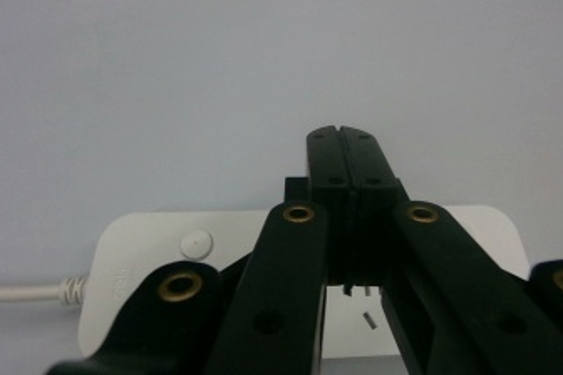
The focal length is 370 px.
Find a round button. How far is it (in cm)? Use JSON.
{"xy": [195, 243], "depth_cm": 16.9}
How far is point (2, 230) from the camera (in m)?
0.200
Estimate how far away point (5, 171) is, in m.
0.218
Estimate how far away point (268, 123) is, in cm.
24.3
